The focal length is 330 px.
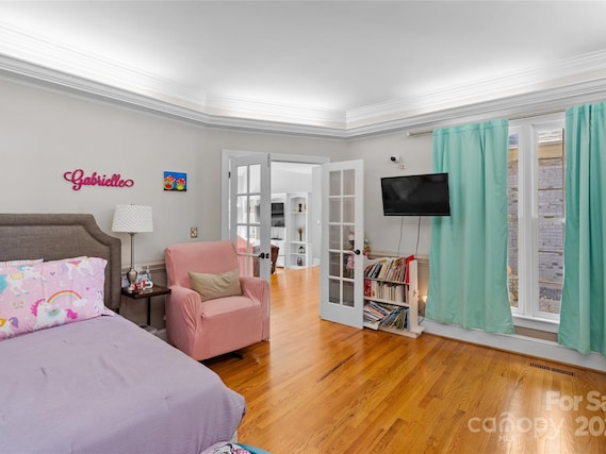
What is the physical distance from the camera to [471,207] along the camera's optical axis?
3.20 metres

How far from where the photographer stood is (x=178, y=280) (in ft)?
10.3

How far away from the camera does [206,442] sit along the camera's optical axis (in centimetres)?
136

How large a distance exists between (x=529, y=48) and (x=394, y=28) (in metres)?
1.15

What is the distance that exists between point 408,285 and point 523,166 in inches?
63.9

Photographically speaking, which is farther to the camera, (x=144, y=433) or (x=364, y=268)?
(x=364, y=268)

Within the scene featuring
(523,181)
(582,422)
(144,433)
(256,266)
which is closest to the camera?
(144,433)

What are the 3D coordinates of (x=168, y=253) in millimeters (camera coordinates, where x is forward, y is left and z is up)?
(3176, 1266, -252)

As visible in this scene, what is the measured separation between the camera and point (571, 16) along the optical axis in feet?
6.90

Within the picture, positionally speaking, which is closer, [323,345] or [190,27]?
[190,27]

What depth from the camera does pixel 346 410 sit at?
2.21m

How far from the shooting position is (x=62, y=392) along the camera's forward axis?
1317 millimetres

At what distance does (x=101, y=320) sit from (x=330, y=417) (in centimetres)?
162

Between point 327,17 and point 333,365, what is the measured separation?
2.71 m

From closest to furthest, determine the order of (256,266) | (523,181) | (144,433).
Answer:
(144,433), (523,181), (256,266)

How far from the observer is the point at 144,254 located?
3.26m

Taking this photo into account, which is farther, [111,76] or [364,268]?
[364,268]

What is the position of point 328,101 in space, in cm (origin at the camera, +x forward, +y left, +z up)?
(379, -30, 145)

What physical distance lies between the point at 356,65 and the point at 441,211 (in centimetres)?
161

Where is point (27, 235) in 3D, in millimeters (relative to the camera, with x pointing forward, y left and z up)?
(2457, 1985, -61)

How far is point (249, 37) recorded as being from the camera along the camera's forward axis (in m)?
2.48

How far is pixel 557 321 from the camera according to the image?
2.91 m

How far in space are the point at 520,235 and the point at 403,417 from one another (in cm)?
207
